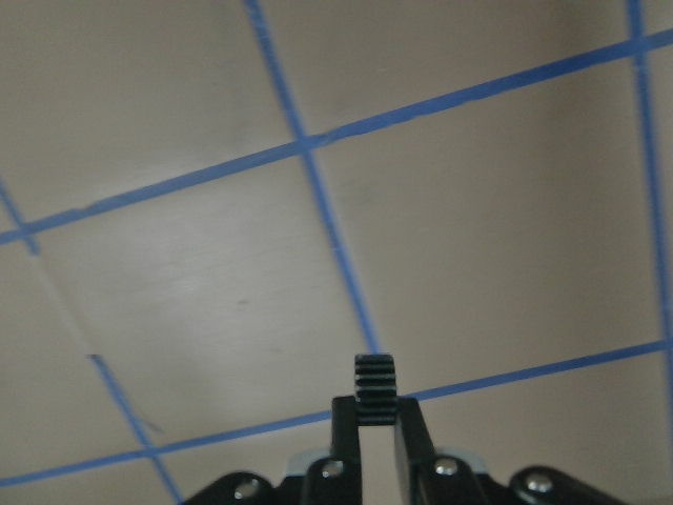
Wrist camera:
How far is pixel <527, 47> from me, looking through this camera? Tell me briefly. Its depth is about 32.5 cm.
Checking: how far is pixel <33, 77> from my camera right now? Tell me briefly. Roughly 36.7 cm from the viewpoint.
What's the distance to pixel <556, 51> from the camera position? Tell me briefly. Somewhere near 32.4 cm.
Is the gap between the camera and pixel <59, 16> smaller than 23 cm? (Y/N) N
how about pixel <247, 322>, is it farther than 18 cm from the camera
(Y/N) Y
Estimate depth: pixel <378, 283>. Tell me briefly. Approximately 39.9 cm.
